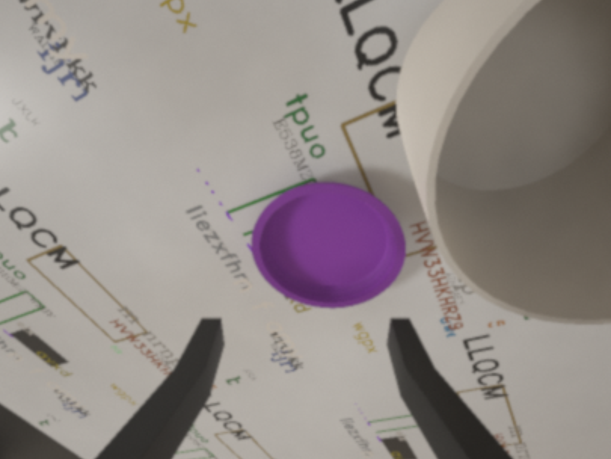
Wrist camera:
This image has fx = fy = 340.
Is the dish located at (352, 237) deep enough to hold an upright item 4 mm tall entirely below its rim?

Yep.

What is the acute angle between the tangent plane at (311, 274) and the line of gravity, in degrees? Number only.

89

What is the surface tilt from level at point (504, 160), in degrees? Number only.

0

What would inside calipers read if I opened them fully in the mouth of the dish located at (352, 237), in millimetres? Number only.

59

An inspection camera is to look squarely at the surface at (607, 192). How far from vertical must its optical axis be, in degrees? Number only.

88

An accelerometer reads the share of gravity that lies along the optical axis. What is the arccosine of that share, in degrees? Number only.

35

